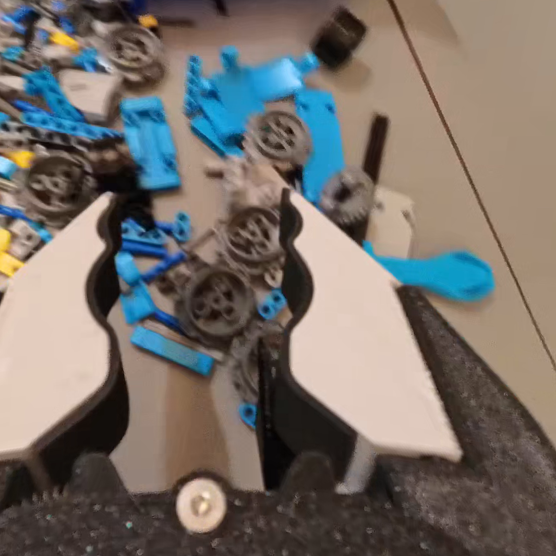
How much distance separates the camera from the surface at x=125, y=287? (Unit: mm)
about 193mm

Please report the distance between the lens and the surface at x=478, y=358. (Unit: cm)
about 8cm

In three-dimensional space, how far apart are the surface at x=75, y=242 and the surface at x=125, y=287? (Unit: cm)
about 10cm

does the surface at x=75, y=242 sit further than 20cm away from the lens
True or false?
false

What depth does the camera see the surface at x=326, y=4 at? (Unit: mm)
about 284mm

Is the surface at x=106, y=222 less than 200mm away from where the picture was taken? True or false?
true

